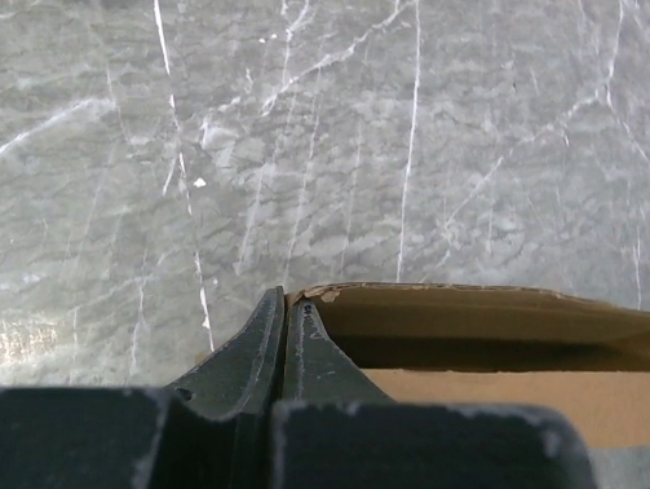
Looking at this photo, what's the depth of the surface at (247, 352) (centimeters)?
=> 9.7cm
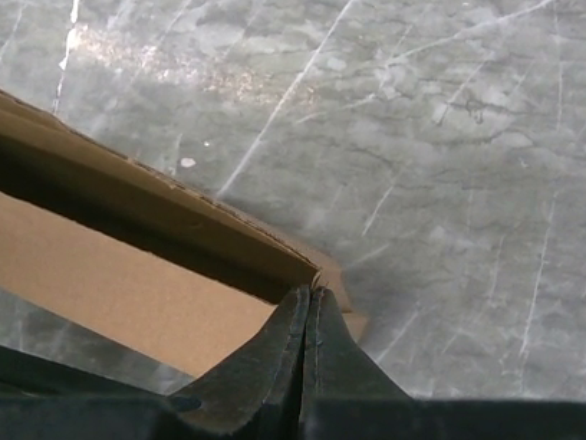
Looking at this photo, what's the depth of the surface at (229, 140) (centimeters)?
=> 31.7cm
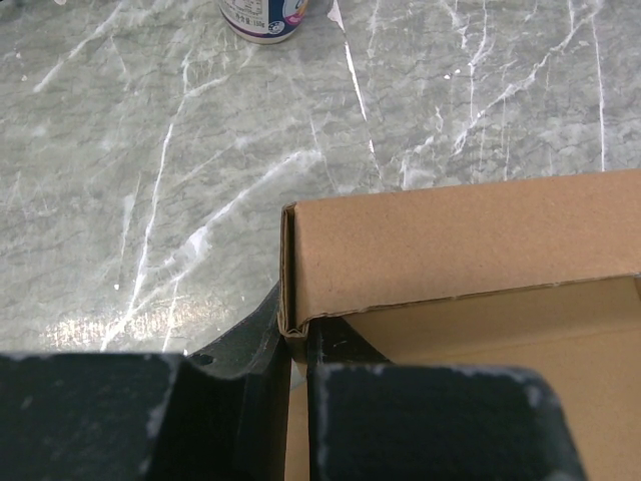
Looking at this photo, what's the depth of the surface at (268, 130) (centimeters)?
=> 24.2cm
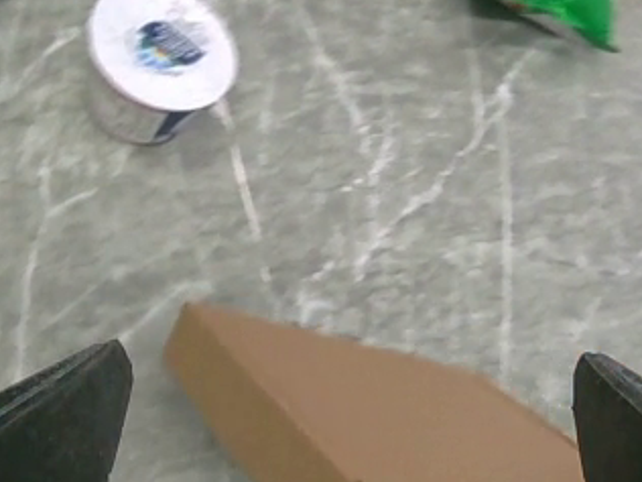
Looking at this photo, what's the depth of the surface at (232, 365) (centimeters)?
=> 32.0cm
